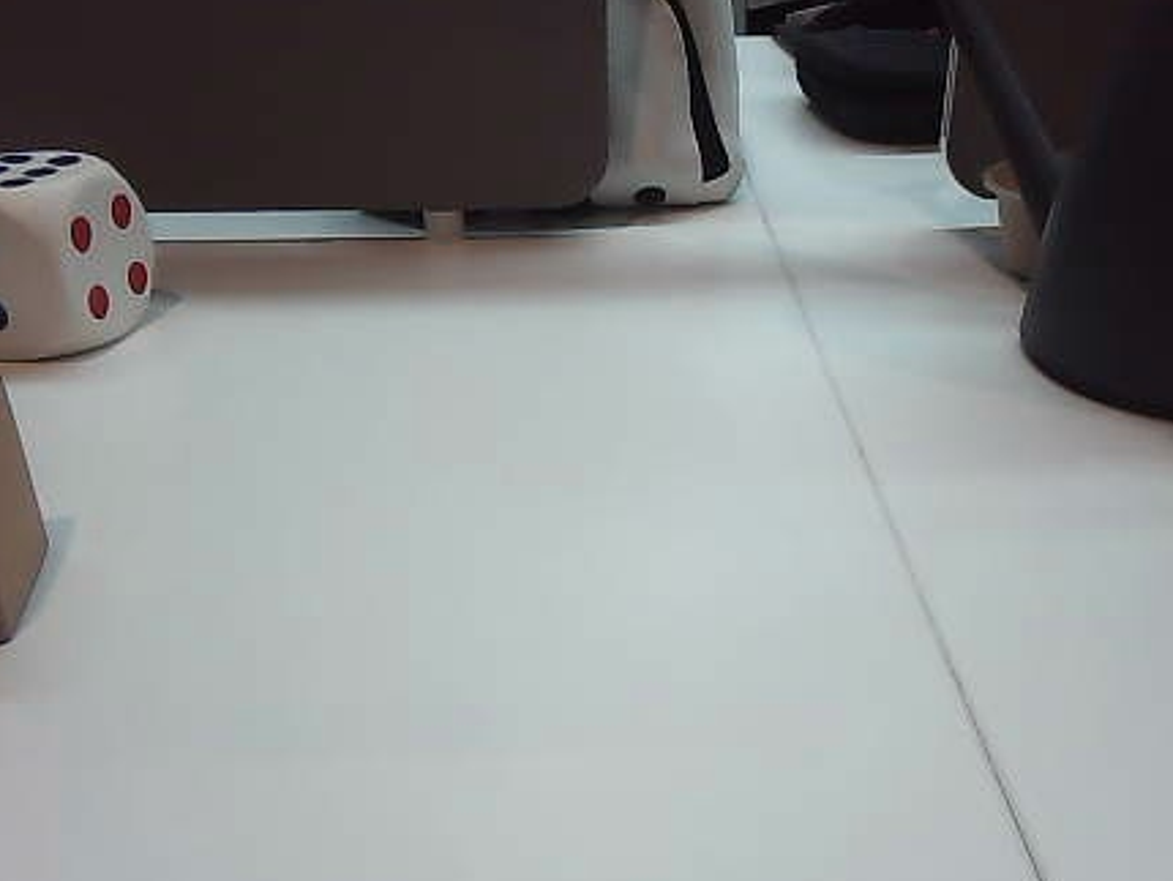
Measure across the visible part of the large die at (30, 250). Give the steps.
True span ≈ 10.5 cm
Edge pixels: (24, 150), (38, 357)
Span in pixels = √((38 − 24)² + (357 − 150)²) = 207 px
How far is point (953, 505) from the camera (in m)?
0.469
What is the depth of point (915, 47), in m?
0.997
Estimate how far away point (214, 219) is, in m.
0.795
